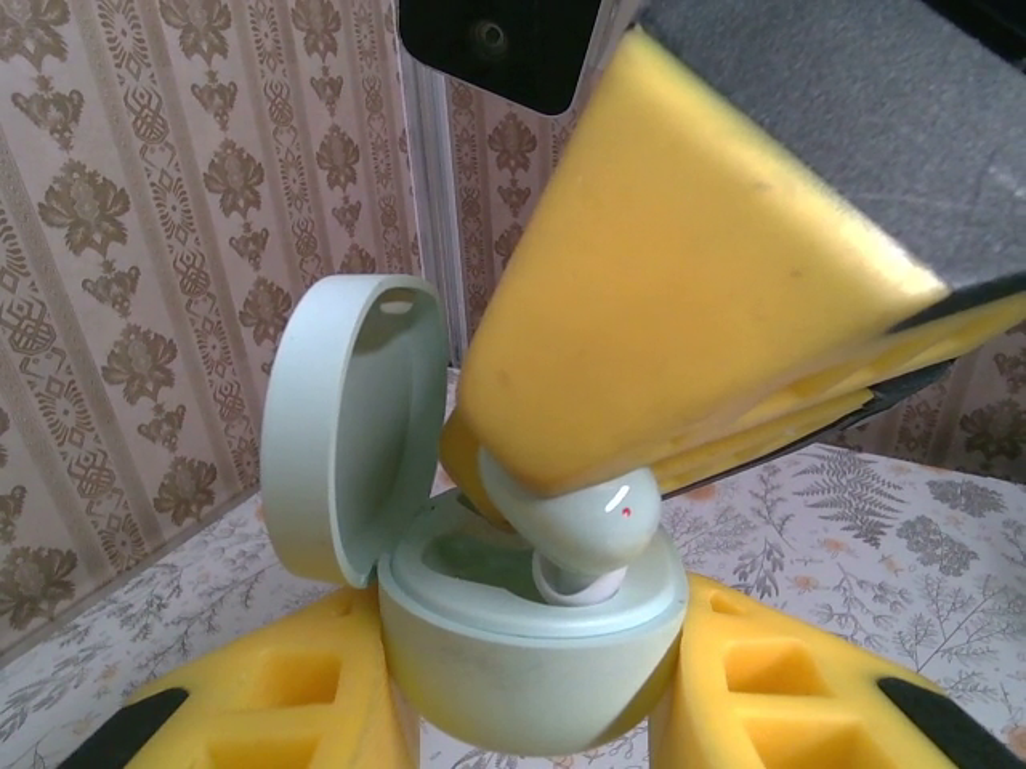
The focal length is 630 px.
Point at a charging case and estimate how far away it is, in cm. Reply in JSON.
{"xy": [515, 673], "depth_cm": 7.1}
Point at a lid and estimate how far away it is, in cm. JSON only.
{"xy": [355, 409], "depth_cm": 8.3}
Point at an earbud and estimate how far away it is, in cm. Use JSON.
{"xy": [585, 532], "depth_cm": 6.3}
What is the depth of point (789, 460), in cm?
64.5
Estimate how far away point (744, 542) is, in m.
0.54
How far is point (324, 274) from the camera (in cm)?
72.2
